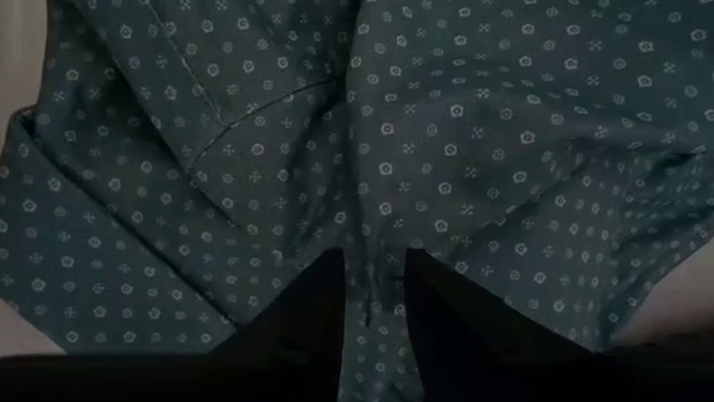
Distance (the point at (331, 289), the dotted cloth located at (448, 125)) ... 8.8 centimetres.
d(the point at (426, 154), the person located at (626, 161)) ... Person not found.
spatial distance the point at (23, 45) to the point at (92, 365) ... 14.8 centimetres.
